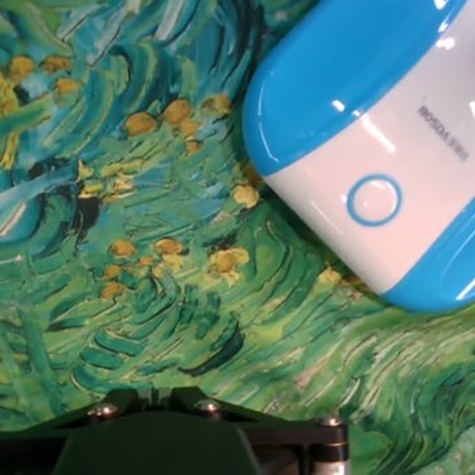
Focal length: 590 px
**gripper aperture needed for the button at (375, 191) in cm?**
3 centimetres.

**In this picture, how far from the camera is the button at (375, 191) in cm?**
30 centimetres.

